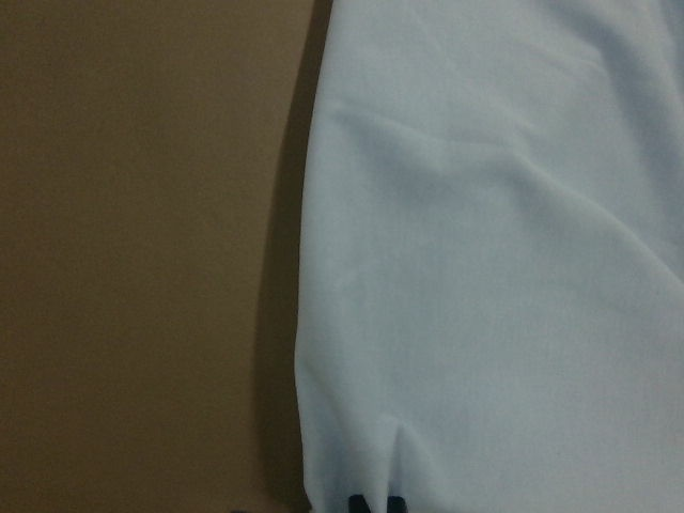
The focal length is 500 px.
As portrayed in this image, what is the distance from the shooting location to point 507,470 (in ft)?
0.618

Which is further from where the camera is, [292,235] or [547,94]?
[547,94]

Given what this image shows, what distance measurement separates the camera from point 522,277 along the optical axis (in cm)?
19.9

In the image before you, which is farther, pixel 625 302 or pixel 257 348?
pixel 625 302

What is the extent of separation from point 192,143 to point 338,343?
8.1cm

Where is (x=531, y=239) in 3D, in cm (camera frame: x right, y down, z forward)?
(7.7, -0.8, 20.1)

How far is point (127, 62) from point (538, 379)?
0.187 metres

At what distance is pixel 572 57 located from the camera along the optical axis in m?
0.213

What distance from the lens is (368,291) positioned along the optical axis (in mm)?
176

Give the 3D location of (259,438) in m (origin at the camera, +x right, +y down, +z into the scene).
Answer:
(-0.027, 0.058, 0.161)

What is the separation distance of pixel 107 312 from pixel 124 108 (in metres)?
0.063

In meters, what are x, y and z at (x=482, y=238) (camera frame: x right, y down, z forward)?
(0.055, -0.008, 0.195)

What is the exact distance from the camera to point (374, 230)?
0.180 m

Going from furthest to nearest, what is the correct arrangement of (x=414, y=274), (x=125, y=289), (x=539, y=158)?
1. (x=539, y=158)
2. (x=414, y=274)
3. (x=125, y=289)

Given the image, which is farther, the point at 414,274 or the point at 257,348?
the point at 414,274

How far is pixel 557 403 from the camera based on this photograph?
0.653ft

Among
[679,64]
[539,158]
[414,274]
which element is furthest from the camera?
[679,64]

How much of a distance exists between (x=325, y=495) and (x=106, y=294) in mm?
92

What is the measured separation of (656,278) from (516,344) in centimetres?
8.1

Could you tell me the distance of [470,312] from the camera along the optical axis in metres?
0.190

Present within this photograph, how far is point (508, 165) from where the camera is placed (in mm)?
200

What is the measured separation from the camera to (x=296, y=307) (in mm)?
168

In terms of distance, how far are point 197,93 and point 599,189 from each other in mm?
168
